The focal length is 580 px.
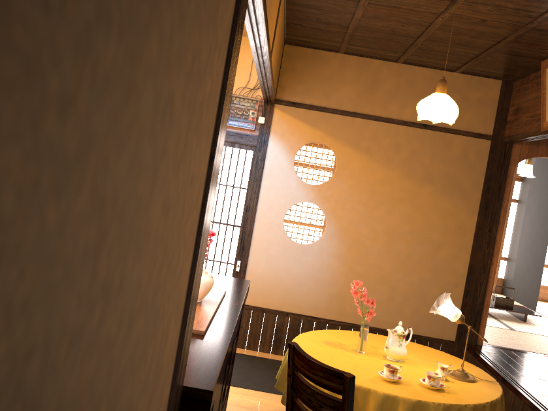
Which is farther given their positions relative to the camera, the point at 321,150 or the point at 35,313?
the point at 321,150

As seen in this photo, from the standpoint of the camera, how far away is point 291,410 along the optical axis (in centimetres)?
278

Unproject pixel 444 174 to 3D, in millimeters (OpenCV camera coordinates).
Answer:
(1668, -301, 5674)

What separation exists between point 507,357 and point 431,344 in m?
0.70

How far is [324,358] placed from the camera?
352 centimetres

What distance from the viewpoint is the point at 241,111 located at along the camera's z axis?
5667mm

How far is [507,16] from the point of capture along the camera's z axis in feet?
12.6

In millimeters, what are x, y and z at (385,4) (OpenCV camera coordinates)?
(783, -1406, 4039)

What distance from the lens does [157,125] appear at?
3.26ft

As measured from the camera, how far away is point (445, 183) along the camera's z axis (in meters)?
5.68

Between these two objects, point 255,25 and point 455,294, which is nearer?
point 255,25

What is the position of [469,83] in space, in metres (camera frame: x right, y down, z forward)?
(1.91, -1.18, 5.63)

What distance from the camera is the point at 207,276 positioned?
3096 mm

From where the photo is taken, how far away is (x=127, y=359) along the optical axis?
108cm

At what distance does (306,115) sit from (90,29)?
16.8 ft

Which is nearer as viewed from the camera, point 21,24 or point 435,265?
point 21,24

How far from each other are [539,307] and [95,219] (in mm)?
9590

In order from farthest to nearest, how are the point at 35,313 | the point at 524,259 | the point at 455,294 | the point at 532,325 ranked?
the point at 524,259 > the point at 532,325 > the point at 455,294 > the point at 35,313

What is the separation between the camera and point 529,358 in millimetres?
5565

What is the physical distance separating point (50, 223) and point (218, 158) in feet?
4.09

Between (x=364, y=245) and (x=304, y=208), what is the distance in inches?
425

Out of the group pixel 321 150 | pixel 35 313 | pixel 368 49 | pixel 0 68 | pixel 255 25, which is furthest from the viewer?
pixel 321 150

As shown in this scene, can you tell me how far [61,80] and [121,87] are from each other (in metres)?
0.20
